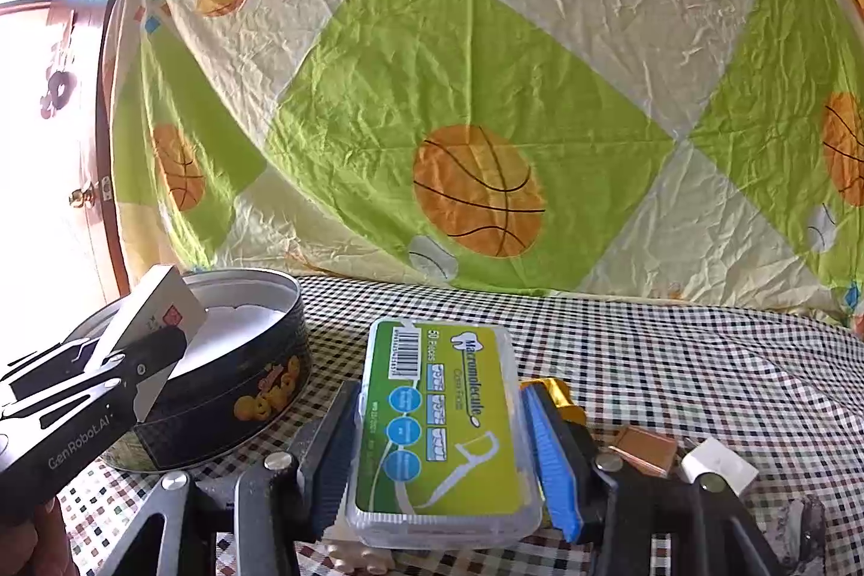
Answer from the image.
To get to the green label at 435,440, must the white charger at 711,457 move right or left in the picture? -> Left.
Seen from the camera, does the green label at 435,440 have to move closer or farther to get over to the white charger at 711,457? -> Farther.
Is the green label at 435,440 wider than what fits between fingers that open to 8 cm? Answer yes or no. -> No.
